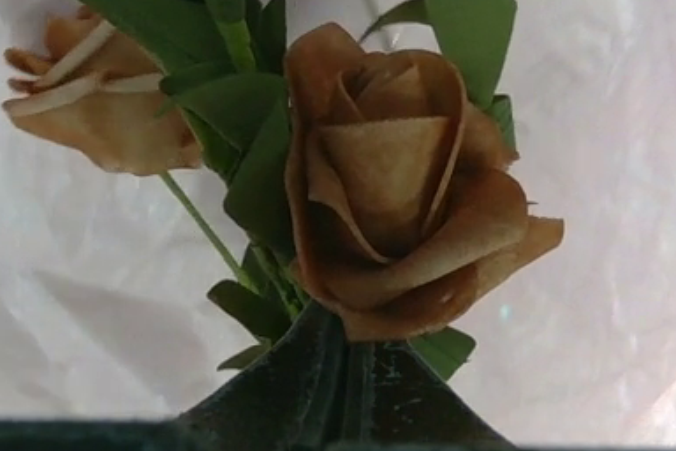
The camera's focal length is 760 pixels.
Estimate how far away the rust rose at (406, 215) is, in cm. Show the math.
Physical span ≈ 4.5 cm
Edge pixels: (288, 50), (471, 305)
Span in the image = √((471 − 288)² + (305 − 50)²) = 314 px
Depth = focal length × physical span ÷ span in the image = 760 × 4.5 ÷ 314 = 10.9 cm
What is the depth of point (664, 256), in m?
0.341
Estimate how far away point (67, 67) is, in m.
0.175
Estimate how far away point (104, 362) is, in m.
0.227
